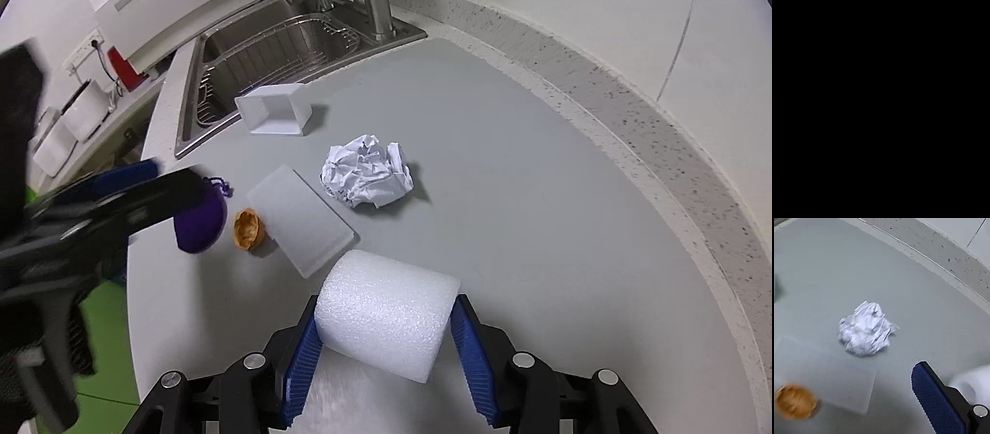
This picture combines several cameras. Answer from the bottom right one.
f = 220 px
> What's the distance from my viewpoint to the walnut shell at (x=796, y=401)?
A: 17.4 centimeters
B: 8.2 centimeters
A
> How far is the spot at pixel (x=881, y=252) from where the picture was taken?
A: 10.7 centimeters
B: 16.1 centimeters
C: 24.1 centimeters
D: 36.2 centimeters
D
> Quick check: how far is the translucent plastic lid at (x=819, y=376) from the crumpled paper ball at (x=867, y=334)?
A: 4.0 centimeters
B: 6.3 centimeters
B
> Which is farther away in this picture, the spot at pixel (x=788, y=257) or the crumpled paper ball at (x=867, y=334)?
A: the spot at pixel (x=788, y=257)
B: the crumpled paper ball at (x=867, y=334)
A
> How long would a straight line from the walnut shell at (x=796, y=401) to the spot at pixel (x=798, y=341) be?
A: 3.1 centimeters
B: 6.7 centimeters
B
